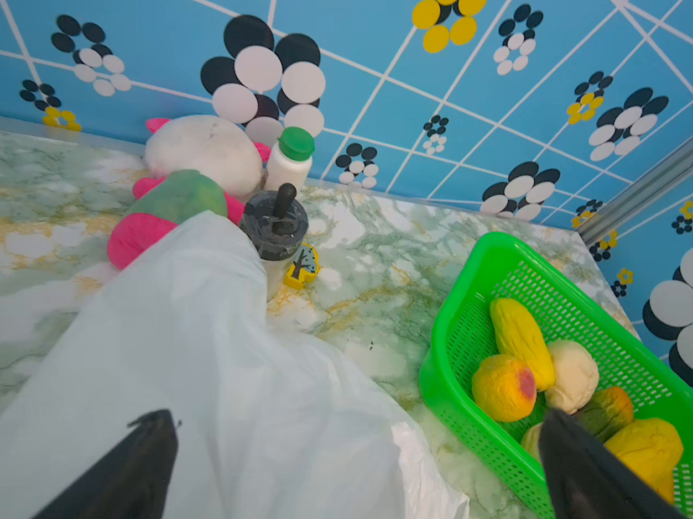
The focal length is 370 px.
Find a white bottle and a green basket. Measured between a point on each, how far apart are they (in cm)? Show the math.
White bottle: pixel (294, 150), depth ≈ 42.2 cm
Green basket: pixel (507, 270), depth ≈ 52.8 cm
Offset in the image plane ≈ 31.9 cm
Depth offset = 52.8 - 42.2 = 10.6 cm
Total distance = √(offset in the image plane² + depth offset²) = √(31.9² + 10.6²) = 33.6 cm
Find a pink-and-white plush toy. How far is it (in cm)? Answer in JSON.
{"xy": [202, 159], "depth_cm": 40.0}
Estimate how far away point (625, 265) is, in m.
0.774
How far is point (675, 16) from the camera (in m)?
0.486
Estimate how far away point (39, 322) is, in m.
0.321
